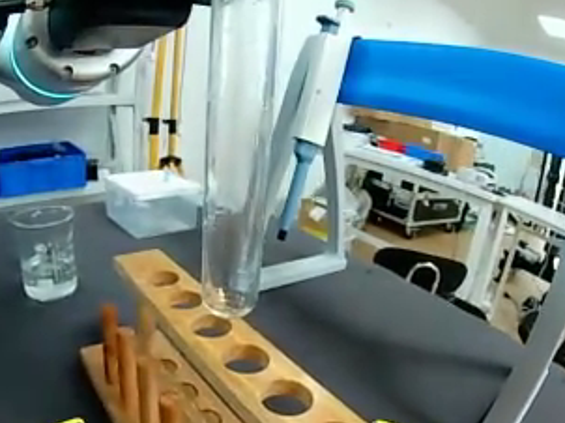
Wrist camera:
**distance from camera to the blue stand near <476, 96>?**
25.6 cm

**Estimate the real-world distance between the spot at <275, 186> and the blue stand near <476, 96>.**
20.6 cm

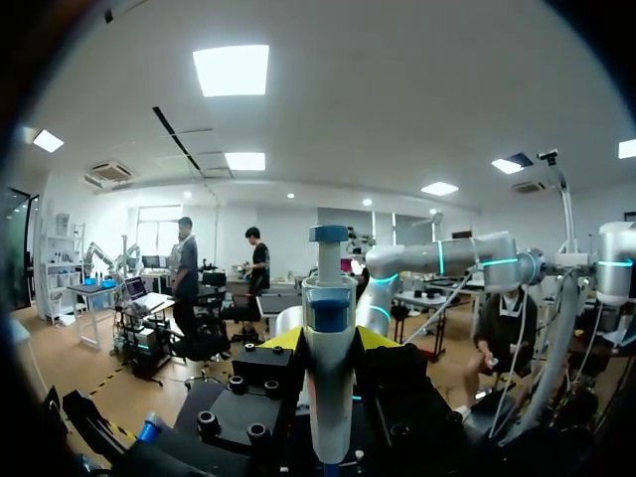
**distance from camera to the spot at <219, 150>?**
238.1 cm

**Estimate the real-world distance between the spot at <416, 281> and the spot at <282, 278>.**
284.3 cm

